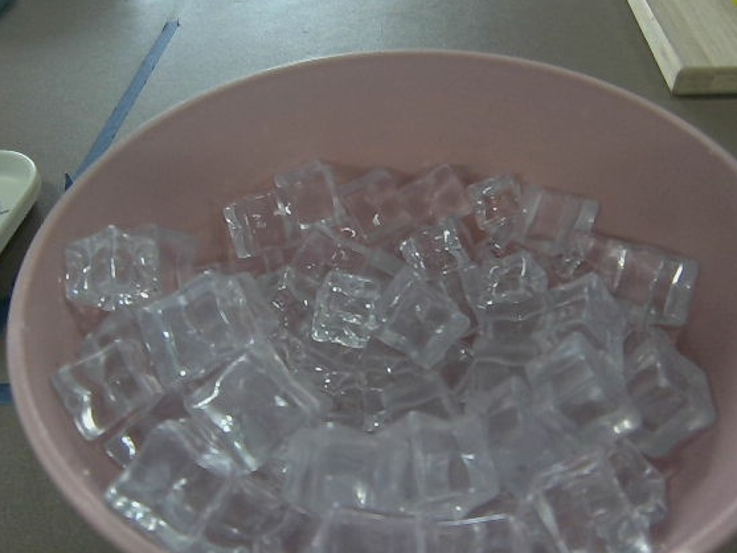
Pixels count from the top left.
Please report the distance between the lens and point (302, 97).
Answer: The camera is 9.0 in from point (302, 97).
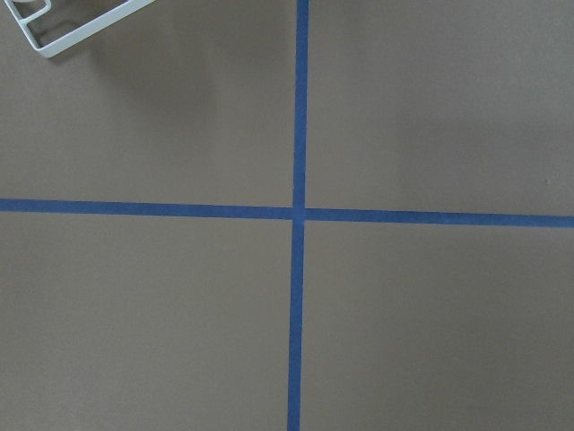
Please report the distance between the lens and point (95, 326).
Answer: The camera is 12.8 in from point (95, 326).
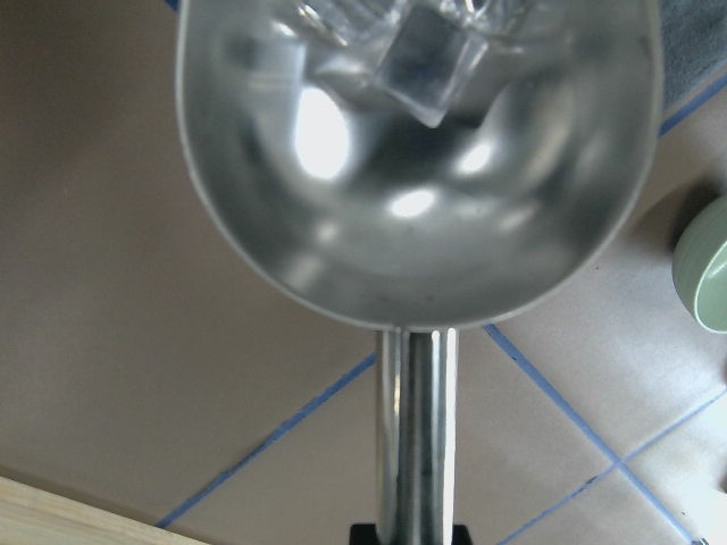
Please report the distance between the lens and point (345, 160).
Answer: The camera is 5.8 in from point (345, 160).
